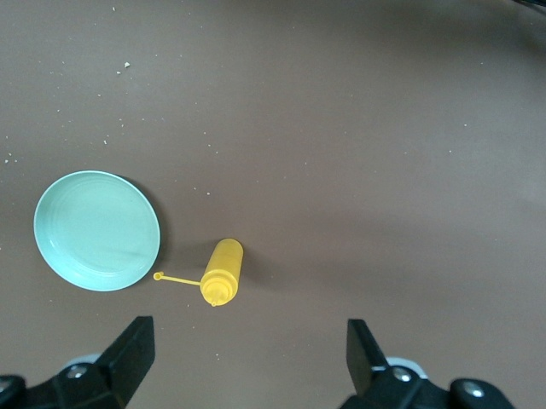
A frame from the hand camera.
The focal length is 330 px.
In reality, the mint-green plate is 0.20m wide.
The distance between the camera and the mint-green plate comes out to 0.54m.
